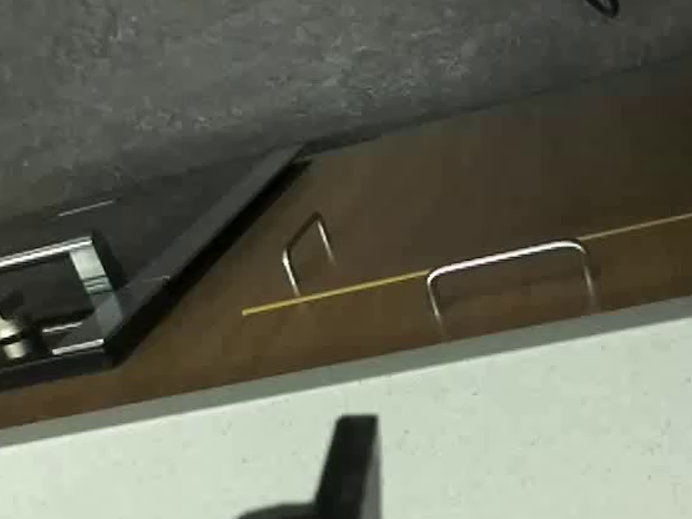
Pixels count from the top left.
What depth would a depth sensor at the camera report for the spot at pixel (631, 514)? 50.0 centimetres
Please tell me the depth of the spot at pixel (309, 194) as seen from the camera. 110.7 centimetres
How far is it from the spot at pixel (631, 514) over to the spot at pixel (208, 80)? 111.0 centimetres
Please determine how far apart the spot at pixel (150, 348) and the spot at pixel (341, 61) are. 77.3 centimetres
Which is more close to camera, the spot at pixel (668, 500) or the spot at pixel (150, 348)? the spot at pixel (668, 500)
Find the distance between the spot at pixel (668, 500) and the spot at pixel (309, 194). 68.9 centimetres
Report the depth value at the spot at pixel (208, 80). 146.0 centimetres
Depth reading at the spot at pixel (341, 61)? 139.6 centimetres
